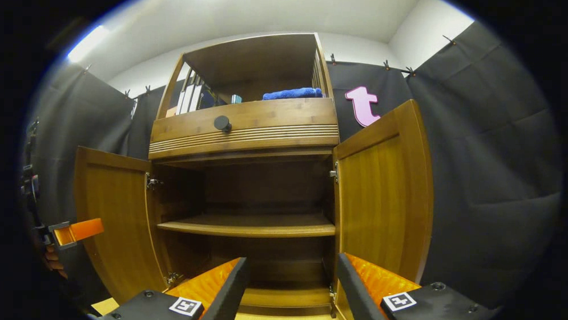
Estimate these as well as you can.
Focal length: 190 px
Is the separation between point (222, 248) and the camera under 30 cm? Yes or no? no
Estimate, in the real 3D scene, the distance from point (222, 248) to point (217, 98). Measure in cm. 78.7
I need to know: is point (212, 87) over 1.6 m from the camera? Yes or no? no
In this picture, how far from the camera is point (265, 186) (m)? 0.810
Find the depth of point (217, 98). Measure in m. 0.710
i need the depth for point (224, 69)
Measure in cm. 79.6
